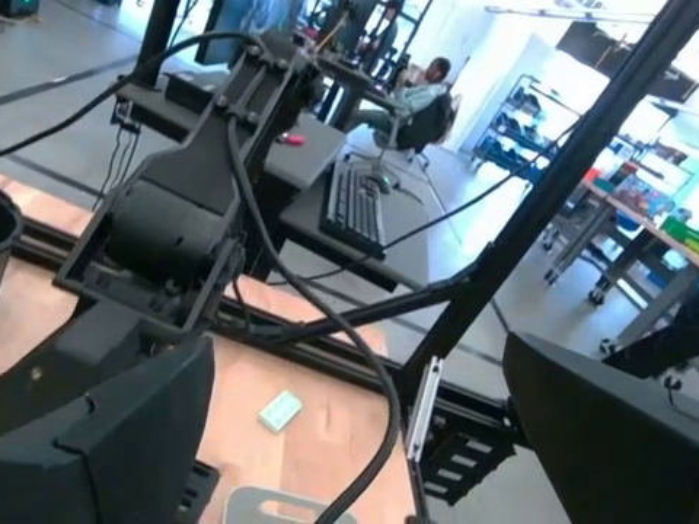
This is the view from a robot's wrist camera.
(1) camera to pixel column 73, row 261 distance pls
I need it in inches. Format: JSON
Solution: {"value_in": 9.4}
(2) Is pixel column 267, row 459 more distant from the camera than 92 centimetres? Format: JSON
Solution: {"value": false}
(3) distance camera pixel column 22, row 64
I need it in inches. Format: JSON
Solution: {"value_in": 125.6}
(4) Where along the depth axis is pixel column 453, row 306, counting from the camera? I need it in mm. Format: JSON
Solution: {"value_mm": 689}
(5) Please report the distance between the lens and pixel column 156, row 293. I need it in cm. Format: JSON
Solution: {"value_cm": 24.9}
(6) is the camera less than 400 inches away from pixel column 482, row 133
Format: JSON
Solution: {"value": true}
